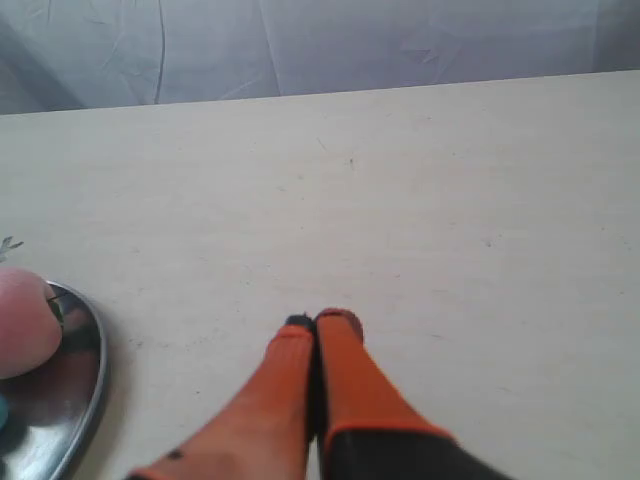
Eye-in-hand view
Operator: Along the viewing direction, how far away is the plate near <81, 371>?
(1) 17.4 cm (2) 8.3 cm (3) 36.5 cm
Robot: 3
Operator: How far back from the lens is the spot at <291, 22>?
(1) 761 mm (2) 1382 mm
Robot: 1
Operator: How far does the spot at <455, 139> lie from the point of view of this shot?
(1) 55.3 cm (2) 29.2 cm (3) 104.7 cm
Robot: 1
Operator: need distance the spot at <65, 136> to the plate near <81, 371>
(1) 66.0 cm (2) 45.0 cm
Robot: 2
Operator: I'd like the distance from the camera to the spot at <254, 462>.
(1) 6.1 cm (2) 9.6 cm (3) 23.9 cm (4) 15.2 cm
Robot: 1
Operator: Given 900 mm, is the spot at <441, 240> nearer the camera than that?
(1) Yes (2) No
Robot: 1
